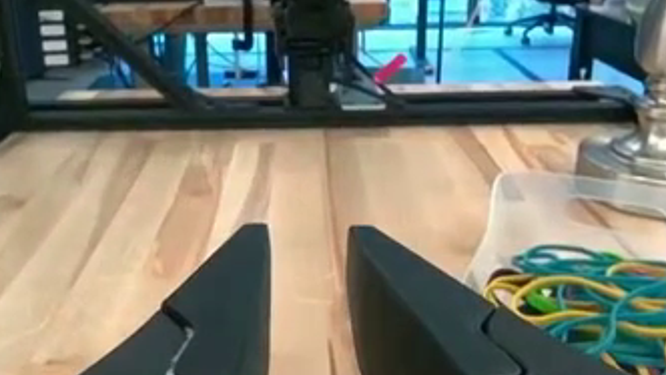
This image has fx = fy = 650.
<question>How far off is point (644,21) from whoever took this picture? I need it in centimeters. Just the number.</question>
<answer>55.6</answer>
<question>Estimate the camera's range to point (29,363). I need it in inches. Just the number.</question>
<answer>14.4</answer>
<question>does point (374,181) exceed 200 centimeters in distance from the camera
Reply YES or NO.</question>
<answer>NO</answer>
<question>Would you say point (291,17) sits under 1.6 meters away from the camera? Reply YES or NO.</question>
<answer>YES</answer>
